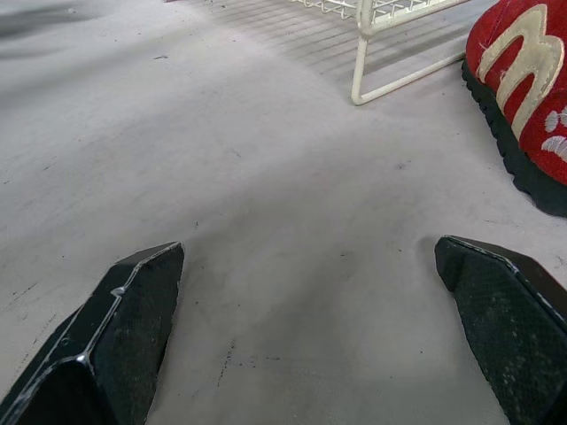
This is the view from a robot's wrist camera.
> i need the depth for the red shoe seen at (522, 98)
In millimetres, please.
I'd estimate 124 millimeters.
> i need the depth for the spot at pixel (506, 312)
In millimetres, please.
I'd estimate 71 millimeters.
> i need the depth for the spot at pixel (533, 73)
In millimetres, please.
I'd estimate 119 millimeters.
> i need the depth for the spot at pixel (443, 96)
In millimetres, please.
I'd estimate 170 millimeters.
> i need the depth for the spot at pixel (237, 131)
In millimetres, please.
I'd estimate 155 millimeters.
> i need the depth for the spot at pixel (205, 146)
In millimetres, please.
I'd estimate 149 millimeters.
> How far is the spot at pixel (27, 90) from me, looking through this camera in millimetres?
Maybe 190 millimeters.
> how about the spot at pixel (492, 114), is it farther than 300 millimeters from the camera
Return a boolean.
False
